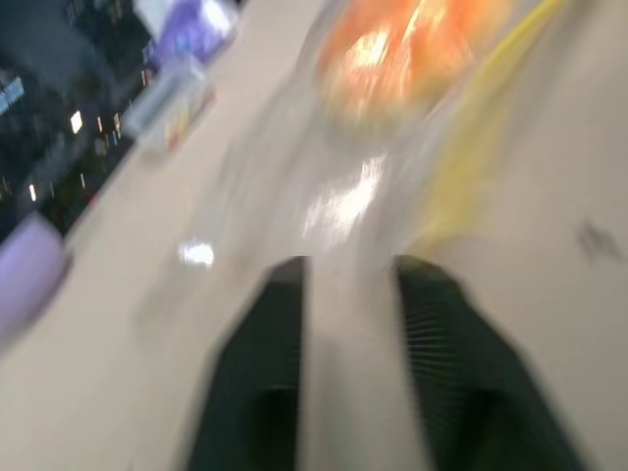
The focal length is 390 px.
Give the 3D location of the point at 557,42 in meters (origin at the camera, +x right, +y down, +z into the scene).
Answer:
(0.087, -0.070, 0.137)

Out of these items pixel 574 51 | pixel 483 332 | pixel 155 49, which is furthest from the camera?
pixel 155 49

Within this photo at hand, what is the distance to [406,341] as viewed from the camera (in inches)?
3.28

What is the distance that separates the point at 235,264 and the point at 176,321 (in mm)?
44

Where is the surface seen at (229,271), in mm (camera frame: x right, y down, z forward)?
(-42, 16, 194)

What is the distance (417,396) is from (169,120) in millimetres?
423

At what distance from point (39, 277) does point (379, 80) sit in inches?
15.06

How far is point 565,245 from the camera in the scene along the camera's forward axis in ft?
0.327

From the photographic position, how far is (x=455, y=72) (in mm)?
160

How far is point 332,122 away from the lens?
20.3cm

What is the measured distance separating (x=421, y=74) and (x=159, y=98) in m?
0.338

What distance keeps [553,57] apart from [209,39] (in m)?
0.526

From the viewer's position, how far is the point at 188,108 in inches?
16.89

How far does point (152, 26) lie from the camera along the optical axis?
22.97 inches

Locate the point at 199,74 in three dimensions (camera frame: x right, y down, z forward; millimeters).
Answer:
(-126, -182, 426)

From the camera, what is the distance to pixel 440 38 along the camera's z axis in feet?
0.550

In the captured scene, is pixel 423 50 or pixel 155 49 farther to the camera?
pixel 155 49

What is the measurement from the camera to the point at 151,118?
42.1 centimetres

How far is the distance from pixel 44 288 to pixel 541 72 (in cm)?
44.8

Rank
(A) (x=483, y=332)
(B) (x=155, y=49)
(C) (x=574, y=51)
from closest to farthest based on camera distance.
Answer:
(A) (x=483, y=332) → (C) (x=574, y=51) → (B) (x=155, y=49)

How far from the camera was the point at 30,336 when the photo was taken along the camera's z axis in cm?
37.8

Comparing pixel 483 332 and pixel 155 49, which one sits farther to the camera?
pixel 155 49
